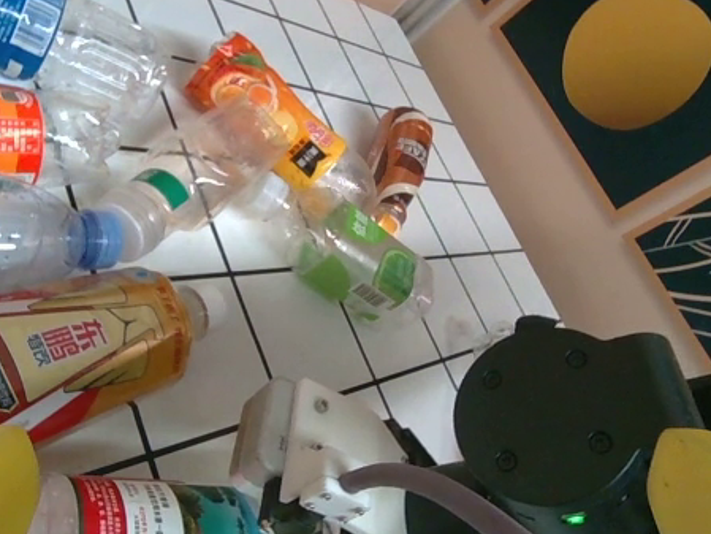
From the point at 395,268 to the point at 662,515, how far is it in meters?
0.382

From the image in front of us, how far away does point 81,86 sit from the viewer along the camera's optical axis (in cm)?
38.0

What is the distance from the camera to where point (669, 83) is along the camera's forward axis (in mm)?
759

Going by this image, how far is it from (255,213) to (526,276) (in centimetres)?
44.0

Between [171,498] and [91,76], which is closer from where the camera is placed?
[171,498]

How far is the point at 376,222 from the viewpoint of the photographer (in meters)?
0.519

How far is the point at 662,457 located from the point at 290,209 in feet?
1.269

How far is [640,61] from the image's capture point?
77.6cm

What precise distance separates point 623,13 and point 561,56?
8.9cm

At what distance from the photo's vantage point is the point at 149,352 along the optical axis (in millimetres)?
285

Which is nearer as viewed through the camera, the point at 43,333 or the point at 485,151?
the point at 43,333

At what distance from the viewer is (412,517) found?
0.853 feet

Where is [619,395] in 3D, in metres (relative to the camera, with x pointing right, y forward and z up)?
(0.076, 0.185, -0.037)

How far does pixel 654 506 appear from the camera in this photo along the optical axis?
0.322ft

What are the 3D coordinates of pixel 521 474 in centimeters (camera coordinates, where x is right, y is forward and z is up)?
(4.8, 18.6, -6.0)

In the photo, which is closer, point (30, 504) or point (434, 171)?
point (30, 504)

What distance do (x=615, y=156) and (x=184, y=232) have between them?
23.68 inches

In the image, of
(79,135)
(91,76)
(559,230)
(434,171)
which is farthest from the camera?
(559,230)

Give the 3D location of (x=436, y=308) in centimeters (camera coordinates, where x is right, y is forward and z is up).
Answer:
(7.6, 59.7, -3.8)

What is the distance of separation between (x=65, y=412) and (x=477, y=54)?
31.78 inches

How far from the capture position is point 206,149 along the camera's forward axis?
427mm

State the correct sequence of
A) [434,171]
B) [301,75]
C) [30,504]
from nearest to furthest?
[30,504] < [301,75] < [434,171]

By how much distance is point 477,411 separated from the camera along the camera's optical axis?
0.666ft
